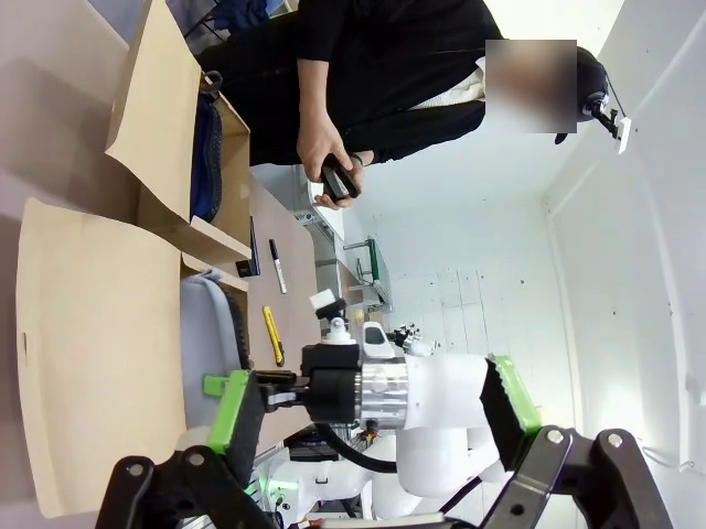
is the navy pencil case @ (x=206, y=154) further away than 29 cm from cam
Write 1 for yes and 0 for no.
1
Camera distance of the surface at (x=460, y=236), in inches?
135.7 in.
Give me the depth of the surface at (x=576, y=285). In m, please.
2.893 m.
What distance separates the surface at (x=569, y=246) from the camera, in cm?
297.8 cm.
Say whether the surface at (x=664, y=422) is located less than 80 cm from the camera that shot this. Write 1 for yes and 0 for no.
0
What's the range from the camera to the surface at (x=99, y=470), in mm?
241 mm.
